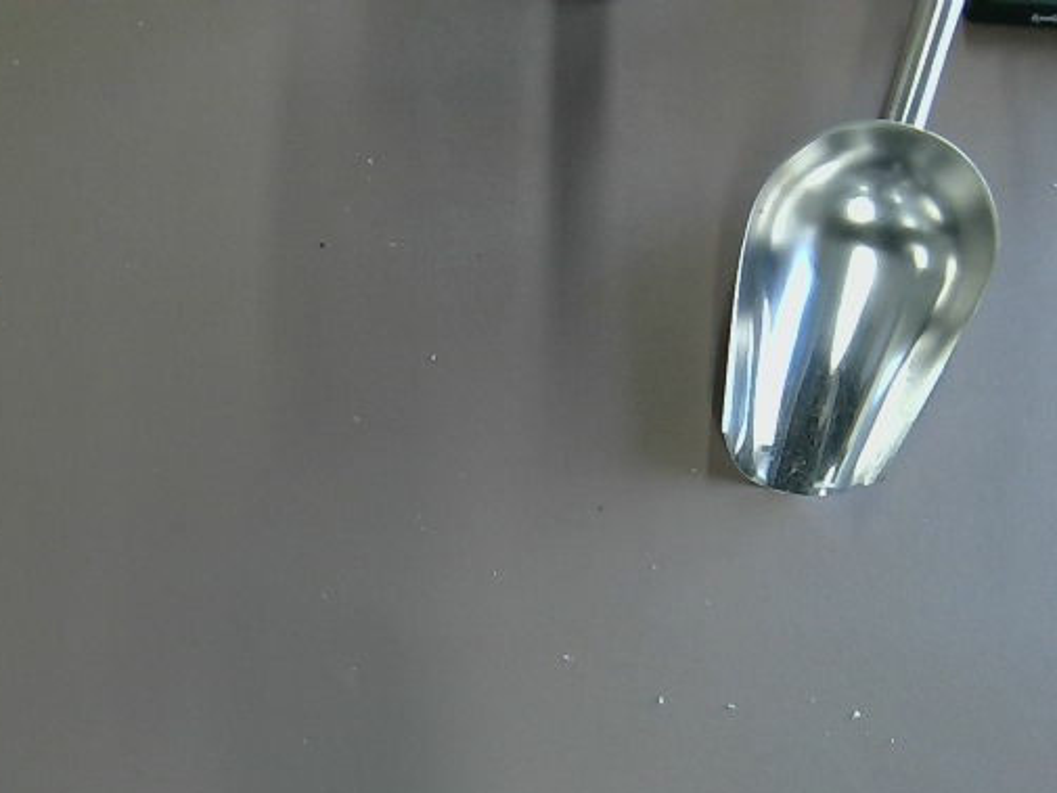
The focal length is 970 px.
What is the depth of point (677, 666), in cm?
40.2
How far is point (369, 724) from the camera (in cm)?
40.3
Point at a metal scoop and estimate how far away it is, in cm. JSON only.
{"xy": [869, 252], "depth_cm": 39.1}
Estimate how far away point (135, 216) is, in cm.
42.6
